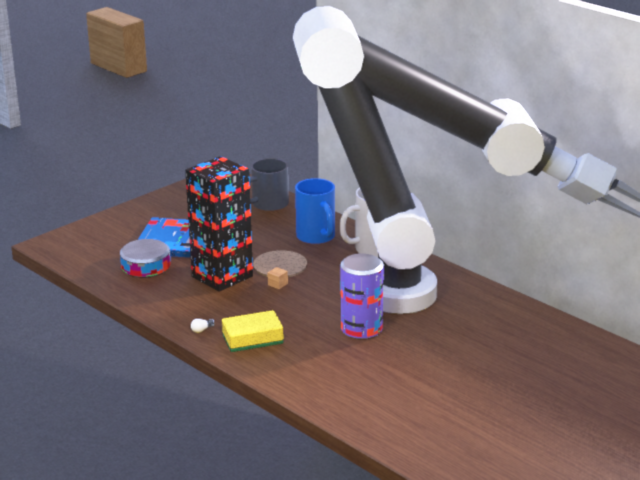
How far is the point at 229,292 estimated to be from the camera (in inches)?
90.11

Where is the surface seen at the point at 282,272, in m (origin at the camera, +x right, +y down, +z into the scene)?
(-0.063, 0.054, 2.299)

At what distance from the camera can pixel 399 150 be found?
2.77 meters

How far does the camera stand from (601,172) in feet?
7.27

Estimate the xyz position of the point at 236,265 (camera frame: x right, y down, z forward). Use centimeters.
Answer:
(-14.0, 4.3, 229.8)

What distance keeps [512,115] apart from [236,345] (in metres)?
0.57

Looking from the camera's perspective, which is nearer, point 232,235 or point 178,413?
point 232,235

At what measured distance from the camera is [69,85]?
5.41 metres

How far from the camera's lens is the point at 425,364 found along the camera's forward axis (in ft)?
6.84

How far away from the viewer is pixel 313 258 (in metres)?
2.39

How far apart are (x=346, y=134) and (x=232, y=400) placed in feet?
4.87

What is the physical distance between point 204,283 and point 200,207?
5.63 inches

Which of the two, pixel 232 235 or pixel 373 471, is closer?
pixel 373 471

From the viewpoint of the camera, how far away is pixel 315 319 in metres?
2.21

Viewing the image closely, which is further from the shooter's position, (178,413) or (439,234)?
(178,413)

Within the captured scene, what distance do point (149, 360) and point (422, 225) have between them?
5.297 ft

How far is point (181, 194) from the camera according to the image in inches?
103.44
